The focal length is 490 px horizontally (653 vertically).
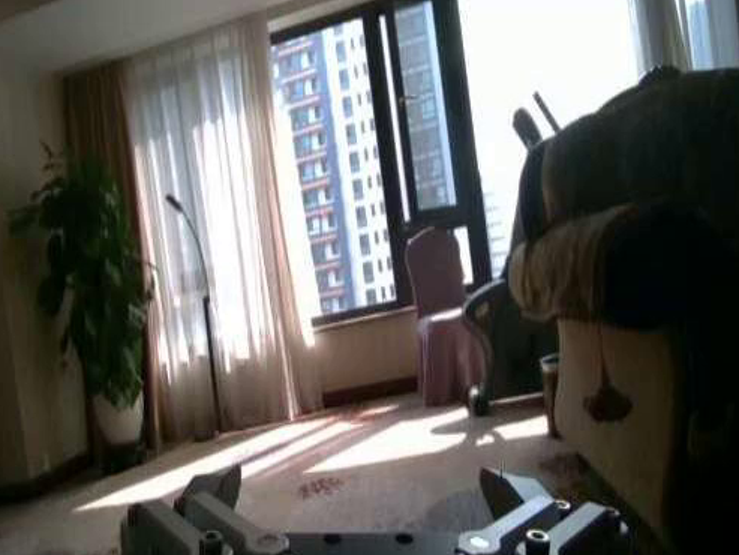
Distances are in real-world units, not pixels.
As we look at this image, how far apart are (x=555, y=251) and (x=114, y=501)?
2.411 metres

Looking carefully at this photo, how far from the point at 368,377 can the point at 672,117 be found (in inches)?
97.54

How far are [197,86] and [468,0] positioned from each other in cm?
218.2

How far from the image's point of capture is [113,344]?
3103 mm

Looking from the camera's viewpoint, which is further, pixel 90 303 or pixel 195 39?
pixel 195 39

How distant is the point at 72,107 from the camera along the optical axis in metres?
3.829

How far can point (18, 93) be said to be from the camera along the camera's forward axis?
3349 millimetres

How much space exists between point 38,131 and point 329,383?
2.595 metres

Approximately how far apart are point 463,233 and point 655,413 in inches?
107.62

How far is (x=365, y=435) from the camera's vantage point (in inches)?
112.38

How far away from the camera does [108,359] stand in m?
3.085

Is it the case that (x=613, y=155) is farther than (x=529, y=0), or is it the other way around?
(x=529, y=0)

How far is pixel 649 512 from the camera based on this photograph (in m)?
1.223

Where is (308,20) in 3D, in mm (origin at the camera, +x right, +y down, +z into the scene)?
(-505, -1544, 4005)

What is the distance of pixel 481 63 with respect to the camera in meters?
3.903

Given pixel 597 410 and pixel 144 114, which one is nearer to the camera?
pixel 597 410

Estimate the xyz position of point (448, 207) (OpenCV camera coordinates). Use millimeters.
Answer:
(603, -397, 3880)

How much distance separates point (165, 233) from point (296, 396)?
1.464m

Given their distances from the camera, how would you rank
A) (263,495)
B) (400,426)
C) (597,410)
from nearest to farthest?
(597,410) < (263,495) < (400,426)

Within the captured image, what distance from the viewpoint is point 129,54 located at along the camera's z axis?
389.7cm

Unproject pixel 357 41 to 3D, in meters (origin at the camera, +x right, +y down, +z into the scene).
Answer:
(-0.108, -1.409, 4.008)

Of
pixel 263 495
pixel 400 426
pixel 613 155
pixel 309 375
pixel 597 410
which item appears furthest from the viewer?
pixel 309 375

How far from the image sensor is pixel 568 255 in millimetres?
1288
